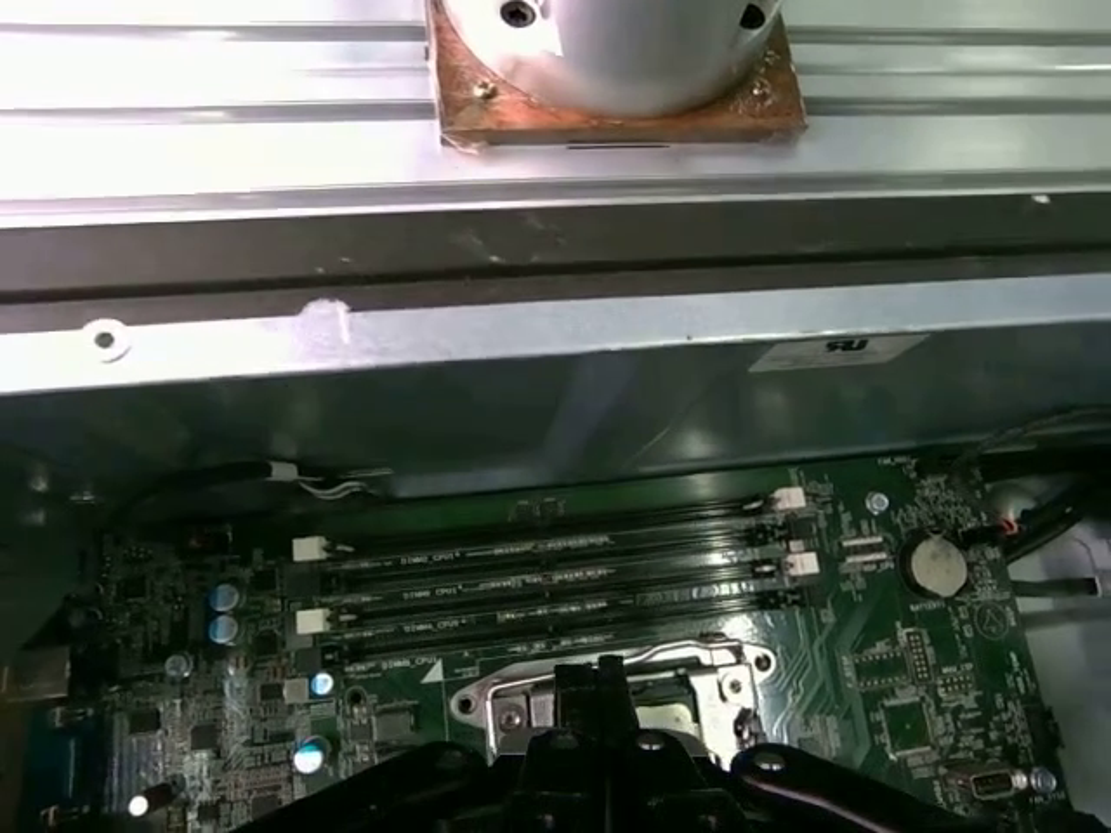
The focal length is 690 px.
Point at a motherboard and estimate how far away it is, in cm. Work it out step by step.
Position in the image: (823, 608)
Edge pixels: (85, 645), (1024, 643)
Apparent size = sqrt((1024 - 85)**2 + (645 - 643)**2) = 939 px
Physical size ~ 29.4 cm
Depth = focal length * physical size / apparent size = 690 * 29.4 / 939 = 21.6 cm
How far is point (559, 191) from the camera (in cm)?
28.0
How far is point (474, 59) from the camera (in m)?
0.281
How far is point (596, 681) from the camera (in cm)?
13.8
